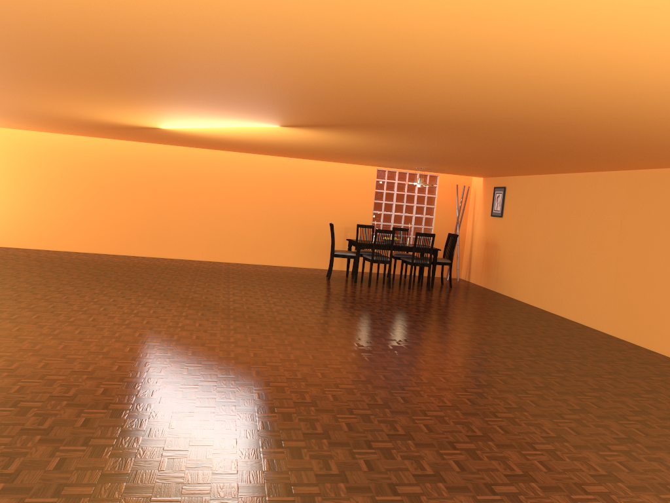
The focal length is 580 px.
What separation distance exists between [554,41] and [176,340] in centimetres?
331

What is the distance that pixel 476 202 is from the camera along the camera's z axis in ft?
31.4

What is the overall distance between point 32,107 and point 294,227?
15.5 feet

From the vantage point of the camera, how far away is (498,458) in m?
2.72

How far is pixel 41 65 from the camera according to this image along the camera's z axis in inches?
125

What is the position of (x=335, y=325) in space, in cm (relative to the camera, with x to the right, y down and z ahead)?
(0, 67, 531)

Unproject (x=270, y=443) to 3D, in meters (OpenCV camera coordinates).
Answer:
(-0.30, 0.88, 2.66)

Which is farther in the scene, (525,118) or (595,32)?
(525,118)

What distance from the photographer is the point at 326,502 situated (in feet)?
7.16

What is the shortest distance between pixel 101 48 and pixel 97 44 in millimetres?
73

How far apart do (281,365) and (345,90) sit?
1856mm

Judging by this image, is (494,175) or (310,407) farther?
(494,175)

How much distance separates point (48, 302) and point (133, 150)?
13.7 ft

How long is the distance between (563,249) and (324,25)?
19.1 feet

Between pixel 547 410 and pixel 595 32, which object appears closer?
pixel 595 32

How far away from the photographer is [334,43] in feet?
7.15

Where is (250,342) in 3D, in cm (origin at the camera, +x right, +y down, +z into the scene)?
(-64, 69, 443)

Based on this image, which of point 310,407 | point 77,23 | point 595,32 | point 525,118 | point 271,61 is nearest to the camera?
point 595,32

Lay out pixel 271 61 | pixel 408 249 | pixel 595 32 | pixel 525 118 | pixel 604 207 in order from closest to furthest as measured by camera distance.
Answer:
pixel 595 32 → pixel 271 61 → pixel 525 118 → pixel 604 207 → pixel 408 249

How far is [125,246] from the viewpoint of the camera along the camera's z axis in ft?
29.3

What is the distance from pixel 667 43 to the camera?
1823 mm

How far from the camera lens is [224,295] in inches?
248

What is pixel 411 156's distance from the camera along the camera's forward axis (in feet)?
21.8
